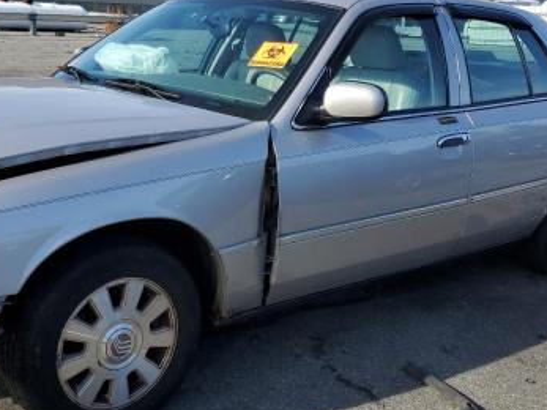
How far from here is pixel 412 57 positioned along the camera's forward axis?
4.15 meters

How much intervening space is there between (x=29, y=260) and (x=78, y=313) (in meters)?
0.33

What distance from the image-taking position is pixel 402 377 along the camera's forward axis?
12.6 ft

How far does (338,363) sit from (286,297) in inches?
20.5

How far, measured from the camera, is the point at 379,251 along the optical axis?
3.91m

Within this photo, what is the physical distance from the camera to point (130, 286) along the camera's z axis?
9.69 ft

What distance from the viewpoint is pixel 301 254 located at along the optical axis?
3.53 meters

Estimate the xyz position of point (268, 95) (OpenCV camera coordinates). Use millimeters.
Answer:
(-23, -479, 3553)

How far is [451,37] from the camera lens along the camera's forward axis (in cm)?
429

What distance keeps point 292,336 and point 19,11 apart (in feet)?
92.3

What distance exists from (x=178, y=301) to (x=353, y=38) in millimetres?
1508

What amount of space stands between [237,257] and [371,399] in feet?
3.00

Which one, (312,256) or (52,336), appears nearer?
(52,336)

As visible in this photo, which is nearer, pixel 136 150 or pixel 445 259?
pixel 136 150

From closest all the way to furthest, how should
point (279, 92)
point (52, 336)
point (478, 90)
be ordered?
point (52, 336) → point (279, 92) → point (478, 90)

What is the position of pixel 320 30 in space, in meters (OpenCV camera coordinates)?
(0.21, -0.80, 3.76)

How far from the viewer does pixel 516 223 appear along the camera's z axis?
4819 mm

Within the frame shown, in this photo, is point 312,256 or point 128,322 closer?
point 128,322

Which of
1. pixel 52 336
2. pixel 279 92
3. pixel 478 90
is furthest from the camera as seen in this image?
pixel 478 90

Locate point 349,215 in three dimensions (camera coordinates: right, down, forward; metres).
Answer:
(0.34, 0.05, 3.67)

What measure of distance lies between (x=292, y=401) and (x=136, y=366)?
30.2 inches

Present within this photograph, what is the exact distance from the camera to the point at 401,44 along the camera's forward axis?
4115 mm

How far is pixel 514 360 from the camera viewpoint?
4.15 metres
